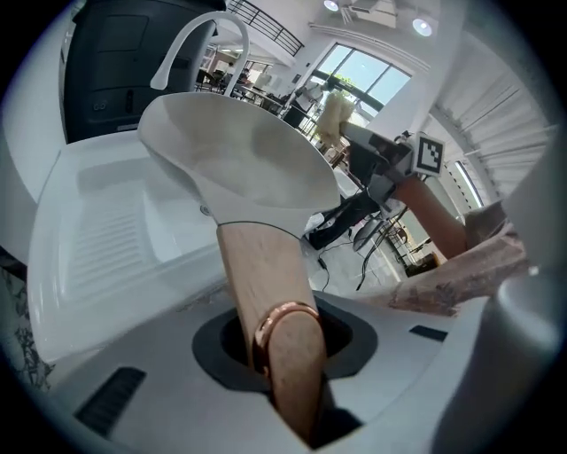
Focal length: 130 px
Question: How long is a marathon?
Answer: A marathon is about 42.195 kilometres, or roughly 26.2 miles, long.

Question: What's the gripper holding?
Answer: It is holding a pale, ladle-like utensil by its wooden handle.

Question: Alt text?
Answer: A wide-angle view of a wooden-handled utensil with a pale bowl beside a white basin, with a person and bright windows in the background.

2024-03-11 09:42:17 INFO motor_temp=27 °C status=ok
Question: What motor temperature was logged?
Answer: The logged motor temperature was 27 °C.

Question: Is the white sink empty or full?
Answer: It looks empty

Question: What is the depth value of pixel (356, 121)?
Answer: Approximately 129 in.

